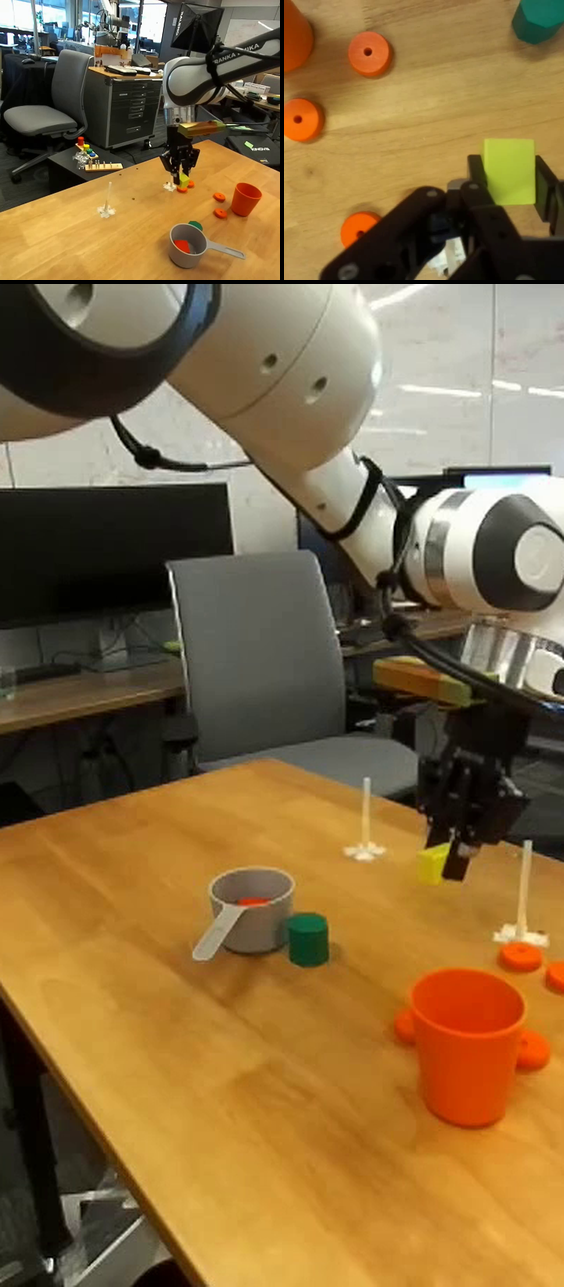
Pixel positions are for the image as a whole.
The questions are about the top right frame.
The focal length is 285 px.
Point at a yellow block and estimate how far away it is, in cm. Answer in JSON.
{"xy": [509, 171], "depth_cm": 15.2}
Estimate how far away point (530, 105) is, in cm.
25.0
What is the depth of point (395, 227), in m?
0.099
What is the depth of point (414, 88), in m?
0.251
